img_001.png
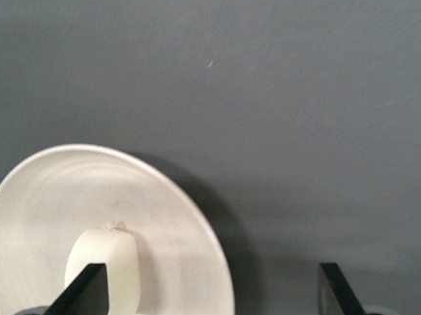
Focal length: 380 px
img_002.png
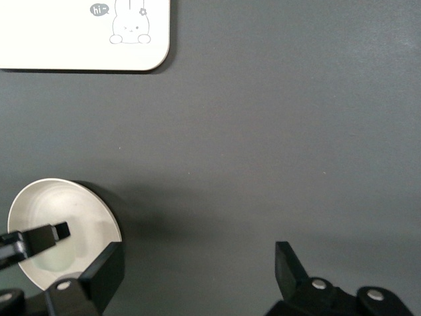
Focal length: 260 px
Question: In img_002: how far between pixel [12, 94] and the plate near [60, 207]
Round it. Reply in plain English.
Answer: Around 19 cm, point to point.

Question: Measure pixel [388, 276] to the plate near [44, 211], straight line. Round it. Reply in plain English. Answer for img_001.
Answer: Approximately 25 cm.

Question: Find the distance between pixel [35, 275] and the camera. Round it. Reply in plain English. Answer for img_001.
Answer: Its depth is about 31 cm.

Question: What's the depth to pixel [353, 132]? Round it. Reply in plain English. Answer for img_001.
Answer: 22 cm.

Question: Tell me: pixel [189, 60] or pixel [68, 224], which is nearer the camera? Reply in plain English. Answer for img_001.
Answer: That would be pixel [189, 60].

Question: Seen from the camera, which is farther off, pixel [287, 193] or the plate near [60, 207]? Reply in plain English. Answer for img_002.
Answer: It would be the plate near [60, 207].

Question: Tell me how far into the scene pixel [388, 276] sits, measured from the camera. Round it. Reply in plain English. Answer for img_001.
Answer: I'd estimate 23 cm.

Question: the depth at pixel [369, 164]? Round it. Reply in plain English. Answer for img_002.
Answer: The camera is 31 cm from pixel [369, 164].

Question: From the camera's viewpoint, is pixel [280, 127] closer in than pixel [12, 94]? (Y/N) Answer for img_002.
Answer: Y

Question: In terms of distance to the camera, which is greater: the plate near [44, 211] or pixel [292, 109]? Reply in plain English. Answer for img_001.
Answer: The plate near [44, 211], by depth.

